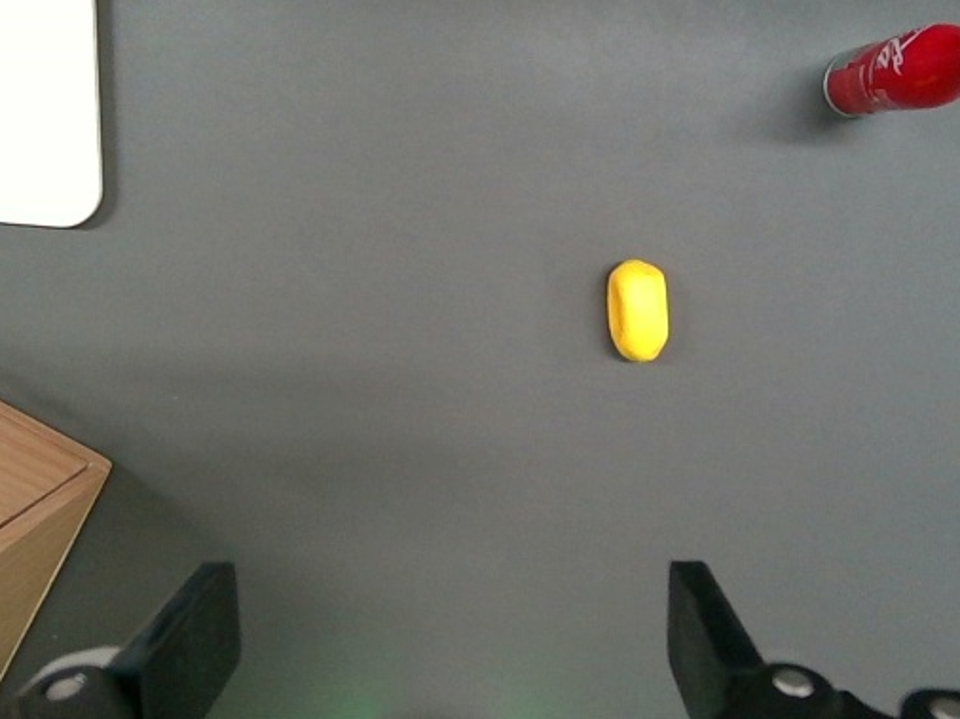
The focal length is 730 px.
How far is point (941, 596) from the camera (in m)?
0.673
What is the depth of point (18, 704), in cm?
9.2
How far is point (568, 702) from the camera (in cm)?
69.8
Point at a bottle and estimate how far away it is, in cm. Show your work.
Position in the image: (926, 67)
Endpoints: (922, 27), (941, 104)
Size in pixels = sqrt((941 - 922)**2 + (104 - 27)**2) = 79 px
Actual size ~ 5.0 cm
Distance from the camera = focal length * actual size / size in pixels = 730 * 5.0 / 79 = 46.2 cm
